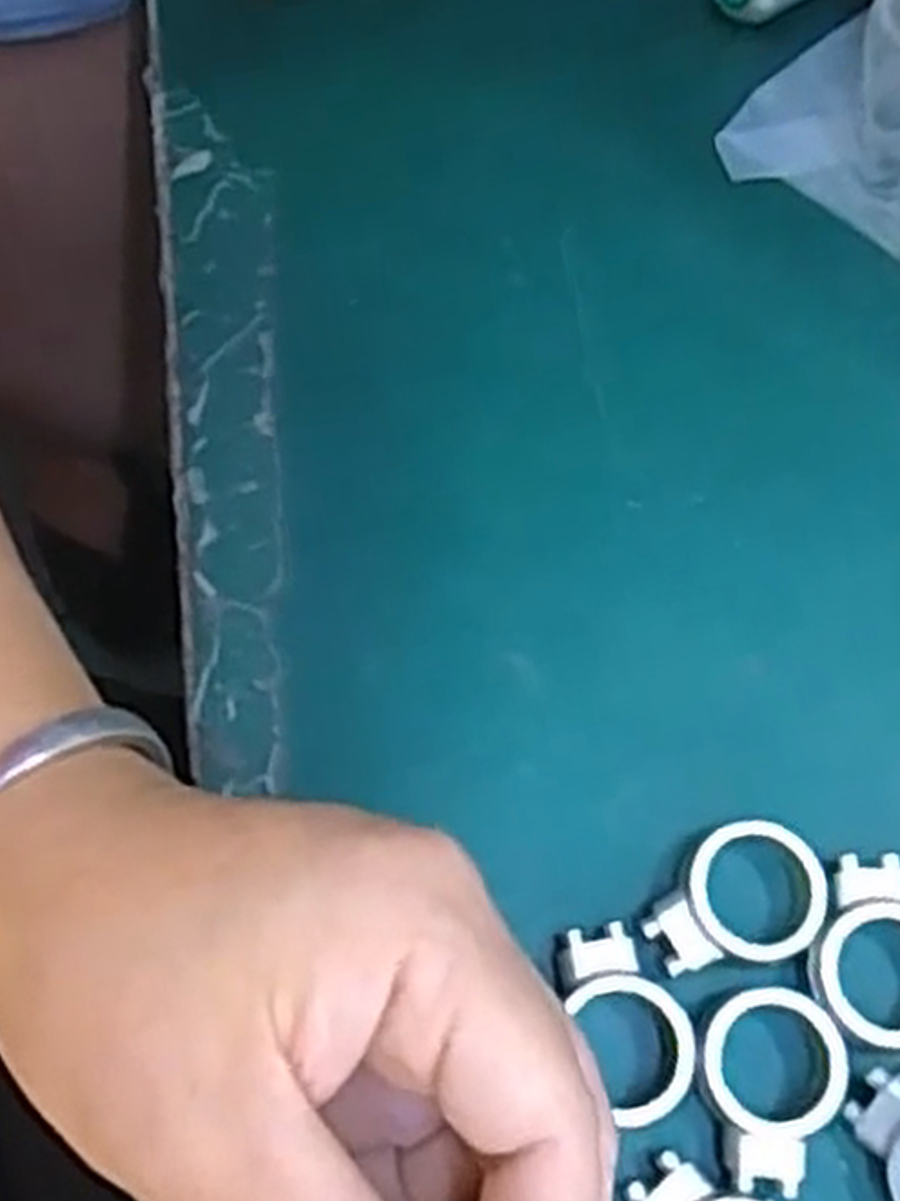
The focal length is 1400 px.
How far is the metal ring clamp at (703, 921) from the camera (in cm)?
26.1
